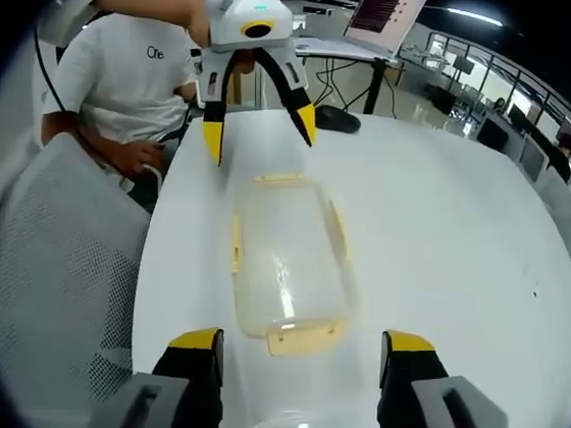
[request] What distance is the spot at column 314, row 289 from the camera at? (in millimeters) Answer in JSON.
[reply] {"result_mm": 187}
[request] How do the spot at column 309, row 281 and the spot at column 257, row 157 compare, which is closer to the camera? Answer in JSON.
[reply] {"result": "spot at column 309, row 281"}
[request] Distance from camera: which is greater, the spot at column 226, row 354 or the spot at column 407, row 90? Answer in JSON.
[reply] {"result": "spot at column 407, row 90"}
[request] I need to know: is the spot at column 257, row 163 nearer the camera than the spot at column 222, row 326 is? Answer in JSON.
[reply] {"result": false}
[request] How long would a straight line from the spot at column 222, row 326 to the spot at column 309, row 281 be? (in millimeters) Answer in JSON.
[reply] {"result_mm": 90}
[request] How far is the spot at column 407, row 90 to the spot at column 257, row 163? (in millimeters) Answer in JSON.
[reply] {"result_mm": 5010}
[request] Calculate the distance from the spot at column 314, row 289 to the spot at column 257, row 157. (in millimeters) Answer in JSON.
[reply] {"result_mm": 209}
